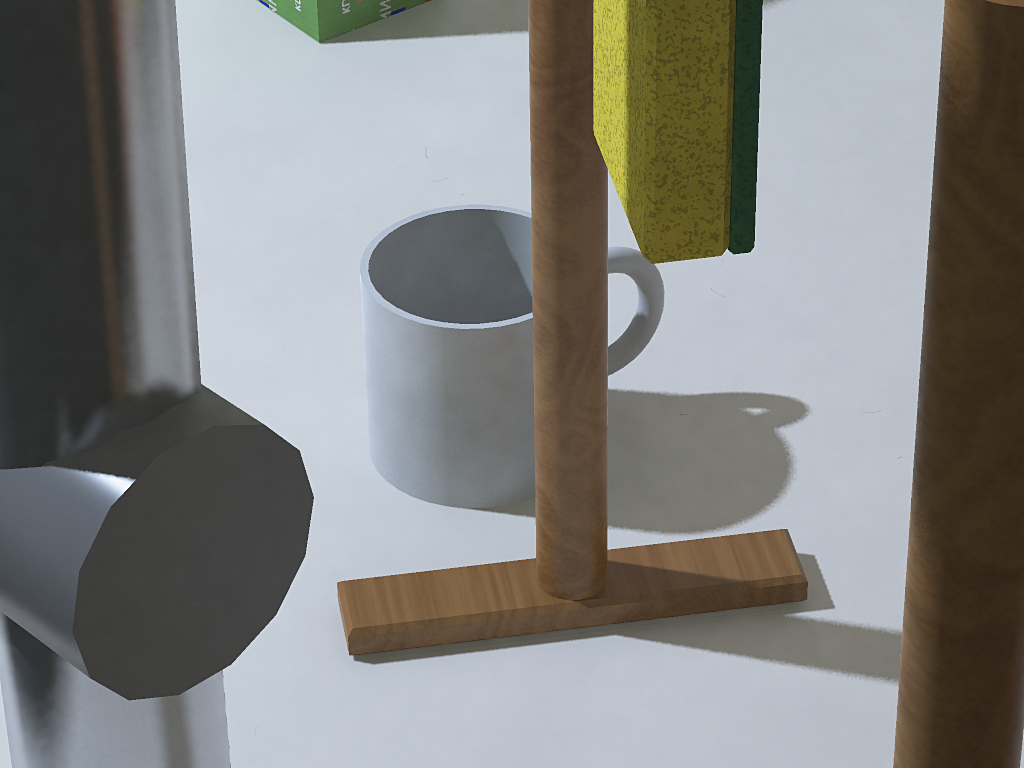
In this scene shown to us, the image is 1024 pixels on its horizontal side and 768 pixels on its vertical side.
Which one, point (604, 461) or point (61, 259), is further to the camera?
point (604, 461)

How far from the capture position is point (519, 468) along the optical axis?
121.1 cm

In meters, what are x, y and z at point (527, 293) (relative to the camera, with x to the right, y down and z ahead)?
(0.006, -0.034, 1.249)

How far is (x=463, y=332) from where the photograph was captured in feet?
3.847

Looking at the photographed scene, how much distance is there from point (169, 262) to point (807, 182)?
0.589 m

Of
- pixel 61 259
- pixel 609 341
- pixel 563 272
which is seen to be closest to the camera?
pixel 61 259

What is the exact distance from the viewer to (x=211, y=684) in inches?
36.63

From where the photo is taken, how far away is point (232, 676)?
1.144m

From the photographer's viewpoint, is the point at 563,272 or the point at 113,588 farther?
the point at 563,272

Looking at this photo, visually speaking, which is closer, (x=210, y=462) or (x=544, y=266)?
(x=210, y=462)

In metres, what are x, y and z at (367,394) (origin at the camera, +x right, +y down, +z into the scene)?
(-0.053, 0.004, 1.227)

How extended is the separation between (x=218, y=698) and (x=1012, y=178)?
42.4 centimetres

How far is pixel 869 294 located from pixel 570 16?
13.20 inches

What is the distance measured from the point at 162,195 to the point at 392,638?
34.5 centimetres

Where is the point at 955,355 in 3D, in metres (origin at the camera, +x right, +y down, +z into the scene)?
(0.078, -0.005, 0.591)

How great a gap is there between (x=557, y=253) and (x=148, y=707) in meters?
0.235

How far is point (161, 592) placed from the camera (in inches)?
34.39

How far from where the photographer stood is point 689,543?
118.0 centimetres

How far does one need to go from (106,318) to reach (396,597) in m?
0.337

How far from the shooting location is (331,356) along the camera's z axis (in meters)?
1.296

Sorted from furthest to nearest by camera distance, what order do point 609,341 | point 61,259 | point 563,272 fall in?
point 609,341
point 563,272
point 61,259

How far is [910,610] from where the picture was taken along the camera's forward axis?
63.2 cm

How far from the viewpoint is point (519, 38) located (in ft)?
4.900
